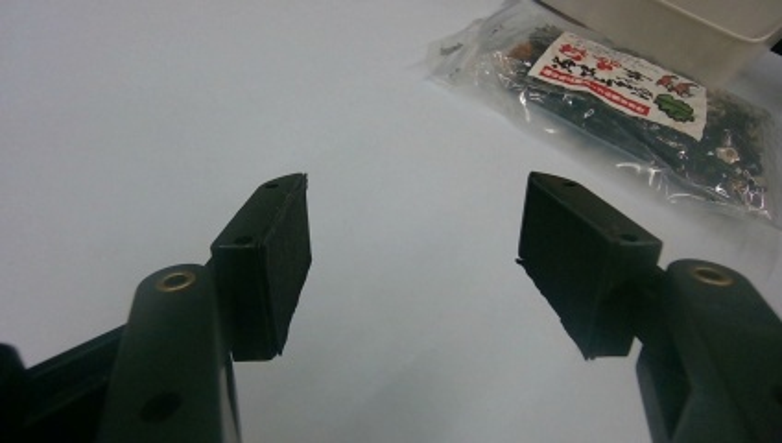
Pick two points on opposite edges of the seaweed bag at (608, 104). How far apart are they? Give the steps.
Actual span: about 24.9 cm
Endpoints: (456, 34), (774, 181)
Span in the image = sqrt((774 - 456)^2 + (181 - 34)^2) = 350 px
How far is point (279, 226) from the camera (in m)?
0.08
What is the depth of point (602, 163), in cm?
26.7
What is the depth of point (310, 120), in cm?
23.9
